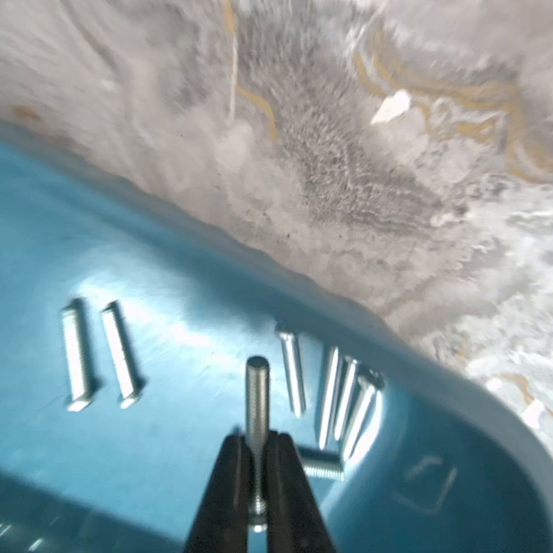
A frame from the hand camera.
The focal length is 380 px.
Where is the screw near (130, 384) left-right relative to the gripper fingers, and how far? A rough figure will do. Answer: My estimate is 5 cm left.
How far does the hand need to go straight ahead to be even with the screw near (130, 384)? A rough figure will do. Answer: 4 cm ahead.
